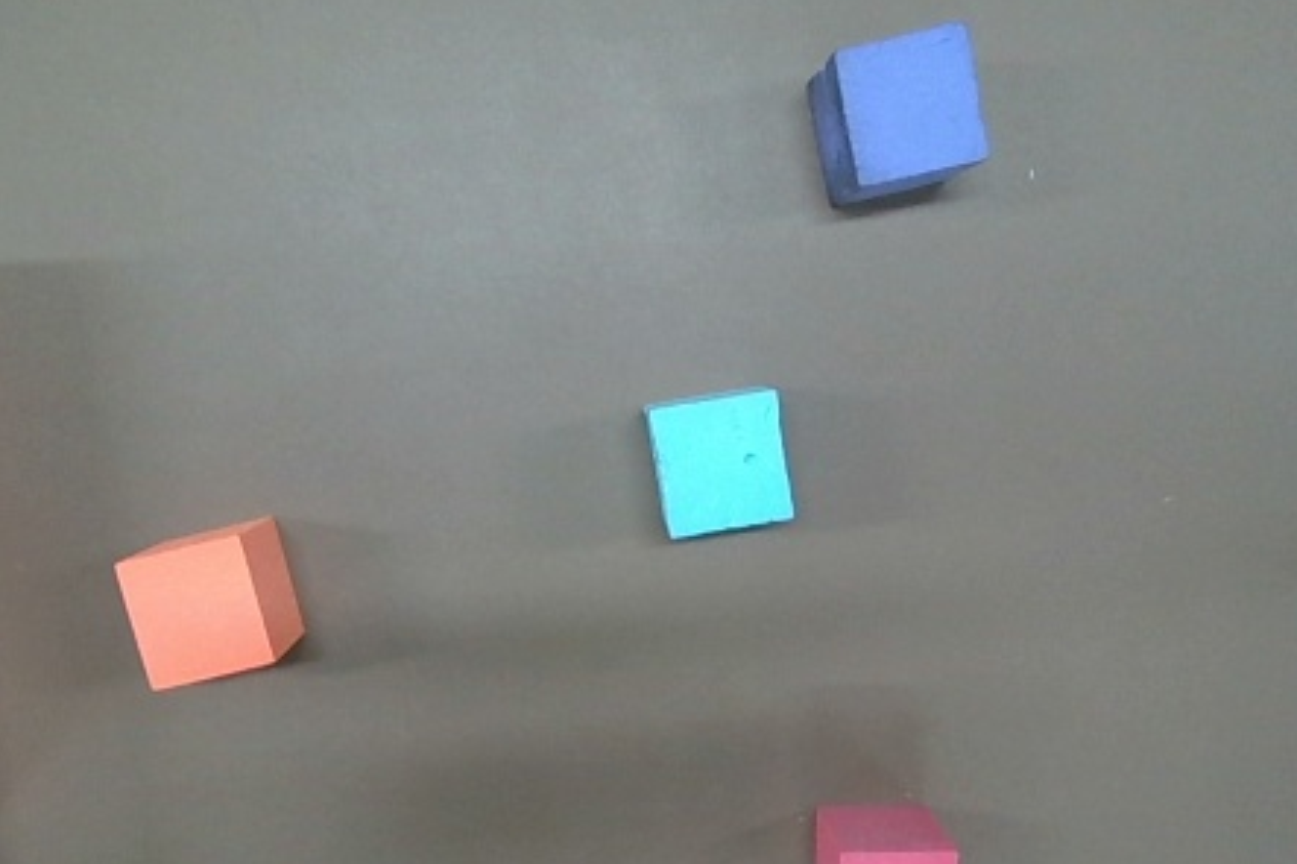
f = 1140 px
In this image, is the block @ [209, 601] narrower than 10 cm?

yes

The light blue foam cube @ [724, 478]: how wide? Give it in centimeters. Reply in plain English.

roughly 5.7 cm

